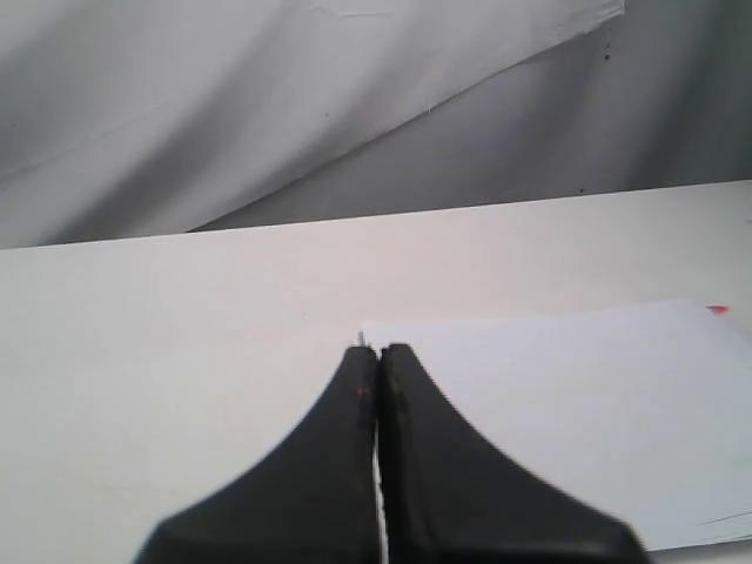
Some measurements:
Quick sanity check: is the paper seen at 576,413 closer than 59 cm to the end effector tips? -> yes
